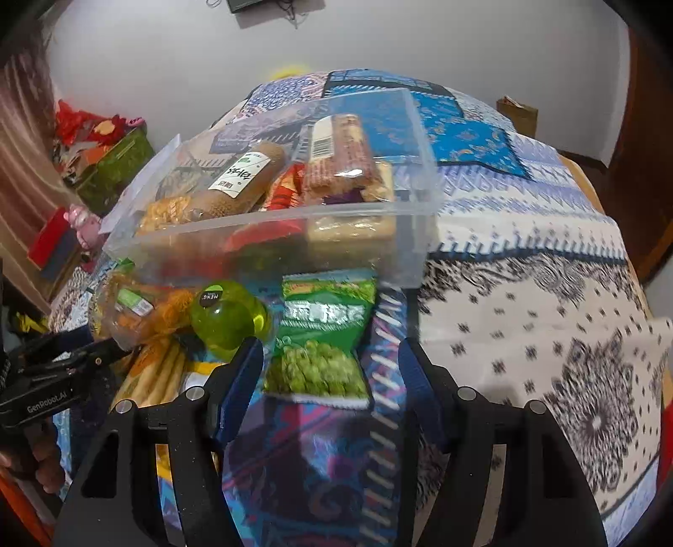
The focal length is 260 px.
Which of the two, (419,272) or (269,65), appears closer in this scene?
(419,272)

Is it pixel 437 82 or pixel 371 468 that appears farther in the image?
pixel 437 82

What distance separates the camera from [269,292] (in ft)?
0.579

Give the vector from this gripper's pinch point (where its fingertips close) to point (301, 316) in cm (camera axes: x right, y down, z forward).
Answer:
(-1.5, -1.7, 0.7)

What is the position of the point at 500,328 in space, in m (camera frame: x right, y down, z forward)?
(0.087, 0.025, 0.110)

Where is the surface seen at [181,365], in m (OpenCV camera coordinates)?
(-0.094, 0.055, 0.142)

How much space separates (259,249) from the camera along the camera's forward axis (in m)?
0.144

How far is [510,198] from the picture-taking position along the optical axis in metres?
0.168

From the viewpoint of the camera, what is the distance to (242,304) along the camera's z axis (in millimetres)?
145

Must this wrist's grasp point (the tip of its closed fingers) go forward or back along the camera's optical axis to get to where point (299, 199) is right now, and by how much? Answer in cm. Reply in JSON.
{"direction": "forward", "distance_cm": 2.6}

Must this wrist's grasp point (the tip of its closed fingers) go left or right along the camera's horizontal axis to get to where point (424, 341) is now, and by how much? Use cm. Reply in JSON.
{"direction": "right", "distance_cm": 4.8}

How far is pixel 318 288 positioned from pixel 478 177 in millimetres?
179

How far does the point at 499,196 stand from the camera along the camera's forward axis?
0.172m

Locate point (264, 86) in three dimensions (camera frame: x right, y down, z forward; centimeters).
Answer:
(-13.7, -41.1, 42.9)

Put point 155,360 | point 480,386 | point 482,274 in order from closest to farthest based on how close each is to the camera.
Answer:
point 480,386, point 155,360, point 482,274

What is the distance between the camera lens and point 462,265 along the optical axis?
6.20 inches

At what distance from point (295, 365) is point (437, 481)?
0.089 metres

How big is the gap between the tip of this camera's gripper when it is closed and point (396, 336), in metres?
0.036

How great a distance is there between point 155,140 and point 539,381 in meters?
1.938

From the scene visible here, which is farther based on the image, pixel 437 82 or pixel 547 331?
pixel 437 82

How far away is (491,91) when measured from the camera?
0.878 m

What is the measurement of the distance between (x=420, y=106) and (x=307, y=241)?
346 mm

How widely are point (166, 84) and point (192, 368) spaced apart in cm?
162.6

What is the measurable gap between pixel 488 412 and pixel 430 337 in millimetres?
66

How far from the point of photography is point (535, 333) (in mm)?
95

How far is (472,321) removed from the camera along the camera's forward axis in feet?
0.416

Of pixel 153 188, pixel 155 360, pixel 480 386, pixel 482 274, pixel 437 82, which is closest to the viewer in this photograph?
pixel 480 386
